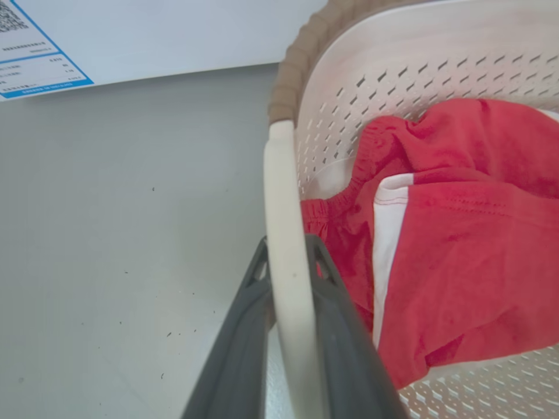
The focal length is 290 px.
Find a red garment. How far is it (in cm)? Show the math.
Position in the image: (480, 163)
Endpoints: (434, 106), (490, 358)
Size in pixels = √((490 − 434)² + (358 − 106)²) = 258 px
True size ≈ 15.5 cm
Distance = focal length × true size / size in pixels = 290 × 15.5 / 258 = 17.4 cm
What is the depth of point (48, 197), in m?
0.229
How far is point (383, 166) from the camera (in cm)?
18.1
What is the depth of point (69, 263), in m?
0.225
